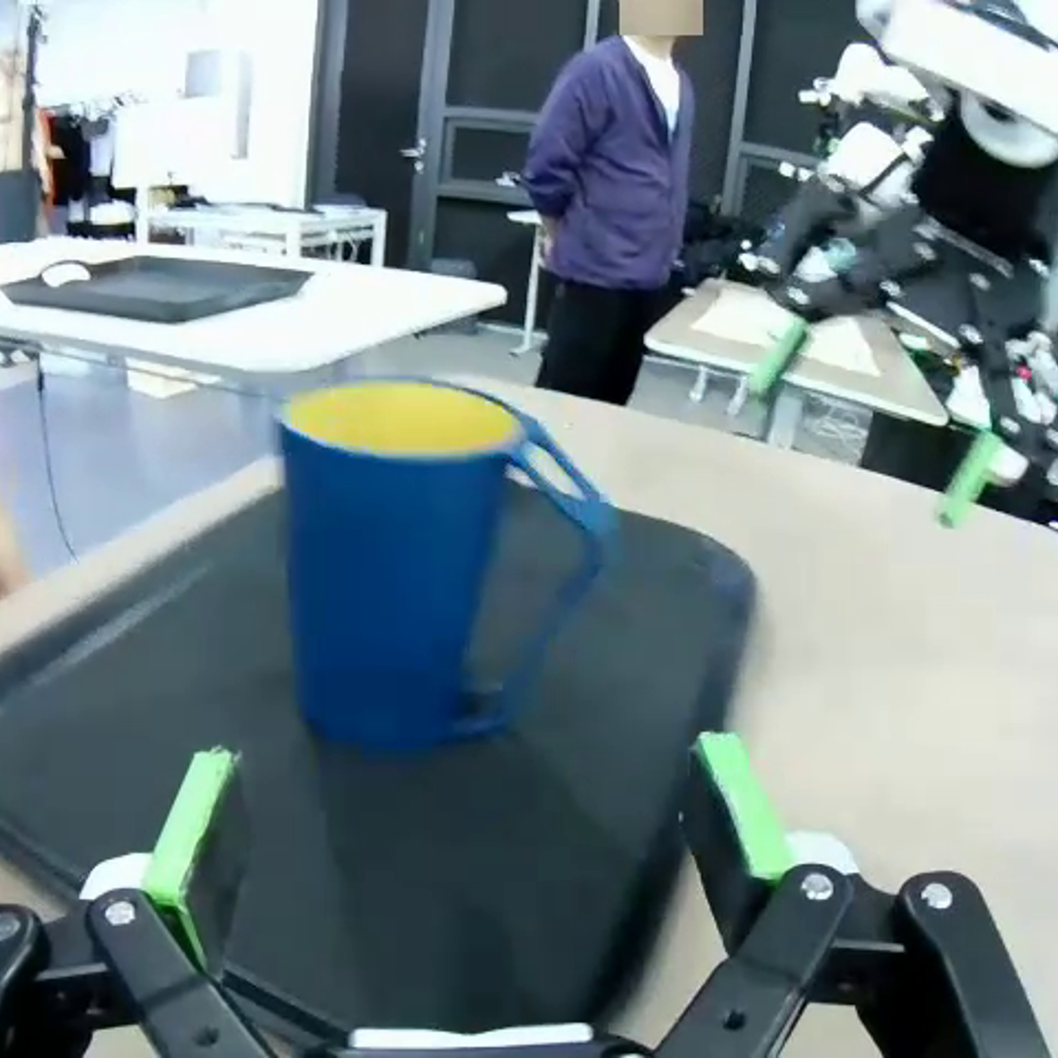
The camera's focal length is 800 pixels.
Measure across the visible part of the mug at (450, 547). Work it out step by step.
Real size ≈ 12.8 cm
Opposite edges: (440, 382), (463, 736)
Size in the image = √((463 − 440)² + (736 − 382)²) = 355 px
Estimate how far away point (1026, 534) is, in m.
0.53
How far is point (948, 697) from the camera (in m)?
0.34
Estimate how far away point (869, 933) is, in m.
0.09
